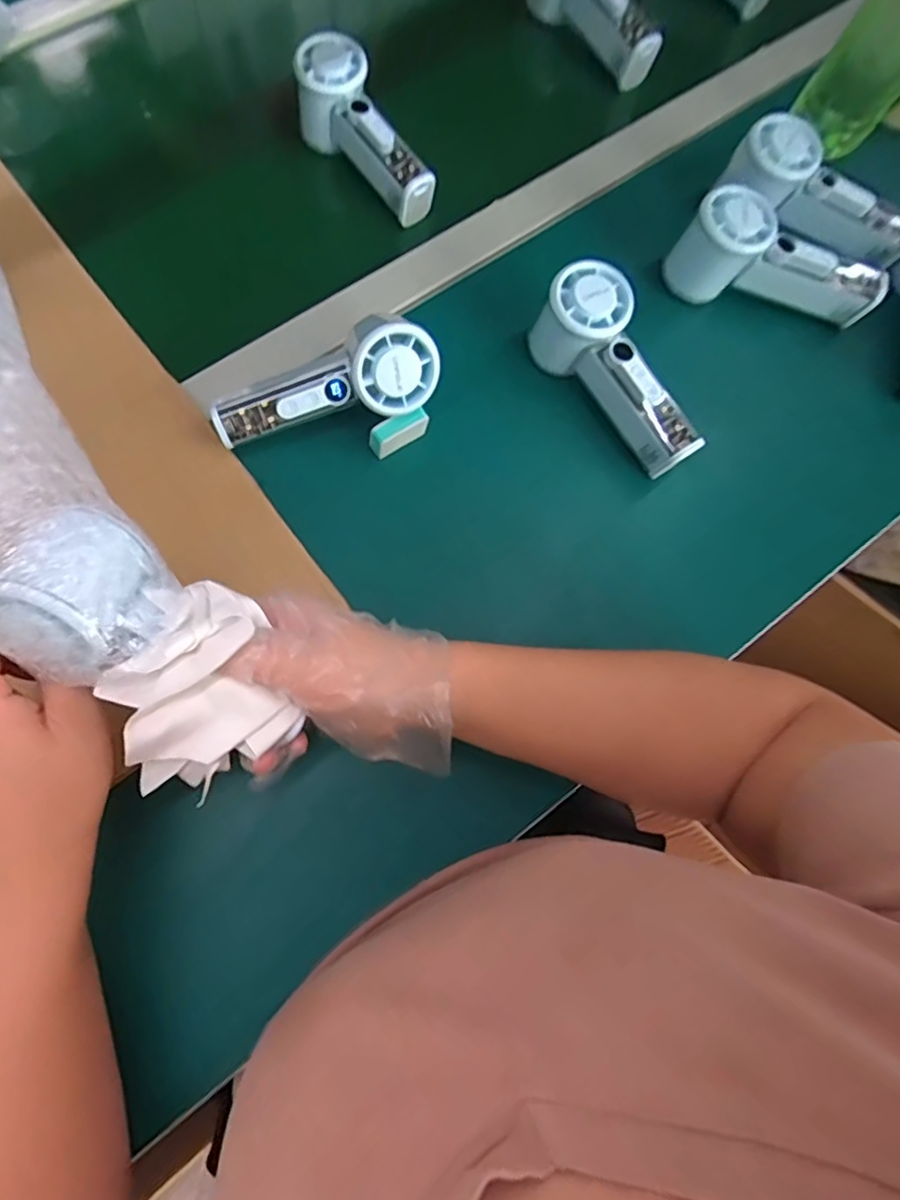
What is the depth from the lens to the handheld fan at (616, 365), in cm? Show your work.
Opposite edges: (560, 270), (657, 479)
Physical size parallel to the image plane ≈ 16.6 cm
Size in pixels = √((657 − 560)² + (479 − 270)²) = 230 px
Focal length ≈ 610 px
Depth = focal length × physical size ÷ size in pixels = 610 × 16.6 ÷ 230 = 44.0 cm
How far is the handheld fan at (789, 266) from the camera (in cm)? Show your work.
Opposite edges: (699, 204), (872, 311)
Physical size parallel to the image plane ≈ 15.4 cm
Size in pixels = √((872 − 699)² + (311 − 204)²) = 203 px
Depth = focal length × physical size ÷ size in pixels = 610 × 15.4 ÷ 203 = 46.3 cm
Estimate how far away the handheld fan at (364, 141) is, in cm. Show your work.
Opposite edges: (304, 39), (411, 227)
Physical size parallel to the image plane ≈ 17.5 cm
Size in pixels = √((411 − 304)² + (227 − 39)²) = 216 px
Depth = focal length × physical size ÷ size in pixels = 610 × 17.5 ÷ 216 = 49.4 cm
